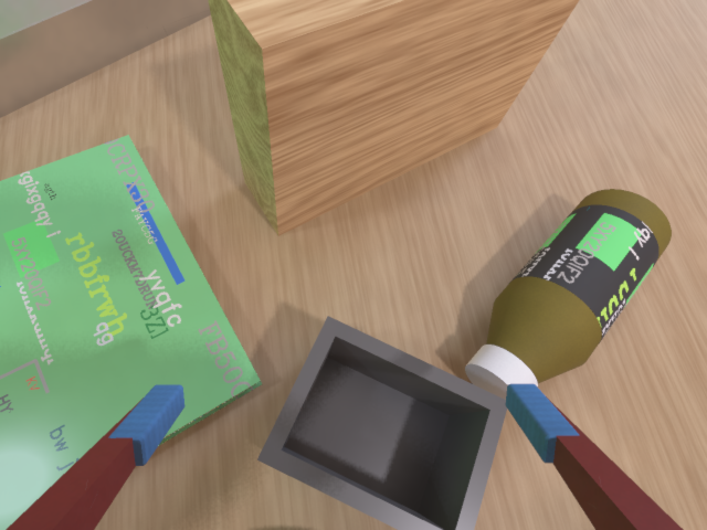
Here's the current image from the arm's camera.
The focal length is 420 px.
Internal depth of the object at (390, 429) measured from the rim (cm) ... 5
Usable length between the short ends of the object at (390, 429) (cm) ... 7
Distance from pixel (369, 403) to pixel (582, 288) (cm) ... 11
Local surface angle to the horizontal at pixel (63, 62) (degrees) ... 90
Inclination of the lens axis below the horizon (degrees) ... 67
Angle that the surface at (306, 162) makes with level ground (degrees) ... 90
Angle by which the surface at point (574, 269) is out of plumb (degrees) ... 68
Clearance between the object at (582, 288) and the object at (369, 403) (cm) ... 1
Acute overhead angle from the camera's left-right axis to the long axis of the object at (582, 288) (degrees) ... 46
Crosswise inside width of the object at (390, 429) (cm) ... 5
